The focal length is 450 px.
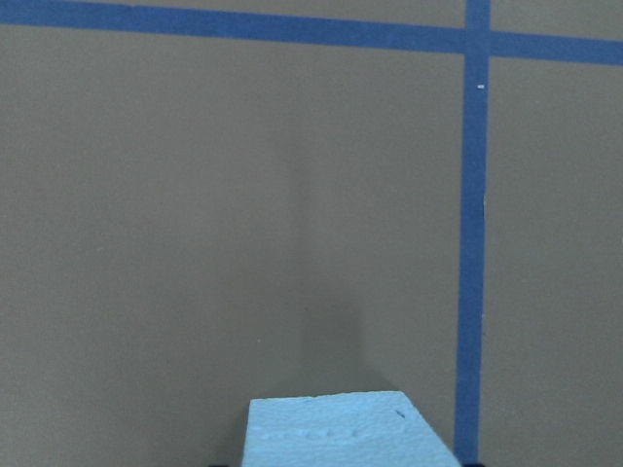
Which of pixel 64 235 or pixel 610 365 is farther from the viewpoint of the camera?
pixel 610 365

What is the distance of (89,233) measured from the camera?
0.166 metres

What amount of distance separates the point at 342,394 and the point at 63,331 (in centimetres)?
10.7

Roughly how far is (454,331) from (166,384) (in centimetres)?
11.3

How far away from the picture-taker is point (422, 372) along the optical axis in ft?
0.584

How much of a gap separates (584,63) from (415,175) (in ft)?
0.278

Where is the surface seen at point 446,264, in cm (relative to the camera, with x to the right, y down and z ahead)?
(5.3, 1.1, 17.9)

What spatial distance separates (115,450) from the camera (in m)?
0.168

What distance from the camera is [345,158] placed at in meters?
0.174

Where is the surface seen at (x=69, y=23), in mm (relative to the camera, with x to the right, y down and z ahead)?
(-89, -78, 165)

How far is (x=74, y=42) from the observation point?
165 mm

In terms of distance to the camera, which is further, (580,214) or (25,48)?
(580,214)

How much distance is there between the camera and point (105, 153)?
0.166 meters

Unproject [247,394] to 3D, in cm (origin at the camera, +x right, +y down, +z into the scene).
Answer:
(-2.4, 6.1, 17.2)

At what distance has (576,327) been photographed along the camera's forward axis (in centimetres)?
18.4

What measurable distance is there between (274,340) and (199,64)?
4.24 inches

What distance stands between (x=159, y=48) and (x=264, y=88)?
1.62 inches

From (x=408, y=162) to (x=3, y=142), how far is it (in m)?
0.150

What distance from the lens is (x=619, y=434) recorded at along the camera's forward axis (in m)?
0.187

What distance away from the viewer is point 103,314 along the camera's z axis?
16.7cm
